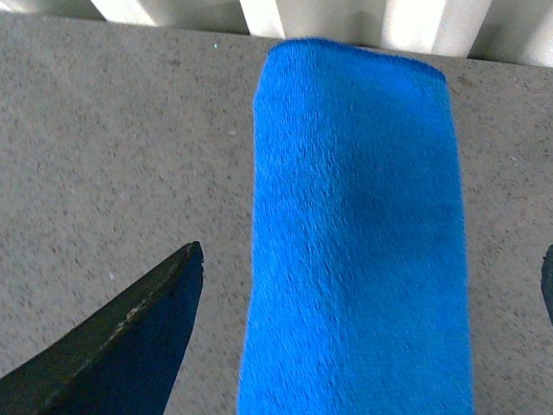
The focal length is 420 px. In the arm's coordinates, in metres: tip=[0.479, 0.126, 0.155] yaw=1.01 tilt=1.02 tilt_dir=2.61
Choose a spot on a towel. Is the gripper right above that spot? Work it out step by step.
Towel: at (357, 333)
Where the gripper would land: (358, 320)
Gap right in the image ≈ -0.001 m
Gap up in the image ≈ -0.006 m
Image right, in the arm's axes = (cos(yaw), sin(yaw)) = (cos(1.01), sin(1.01)) = (0.532, 0.847)
Image up, in the arm's axes = (-sin(yaw), cos(yaw)) = (-0.847, 0.532)
Move = gap right × image right + gap up × image up = -0.001 × (0.532, 0.847) + (-0.006) × (-0.847, 0.532) = (0.005, -0.004) m
New position = tip + move = (0.479, 0.126) + (0.005, -0.004) = (0.484, 0.122) m
Length of the move = √(0.005² + (-0.004)²) = 0.006 m
Lined up (within 0.02 m)? 0.006 < 0.02, so yes
